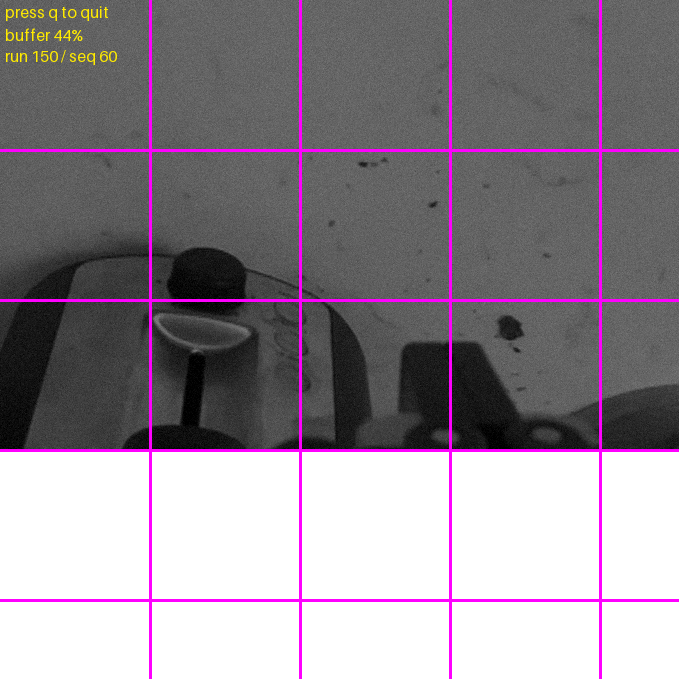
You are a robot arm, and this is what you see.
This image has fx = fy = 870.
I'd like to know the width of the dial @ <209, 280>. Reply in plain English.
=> The dial @ <209, 280> is roughly 2.7 cm across.
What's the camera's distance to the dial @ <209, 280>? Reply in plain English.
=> In this image, the depth of the dial @ <209, 280> is roughly 31.5 cm.
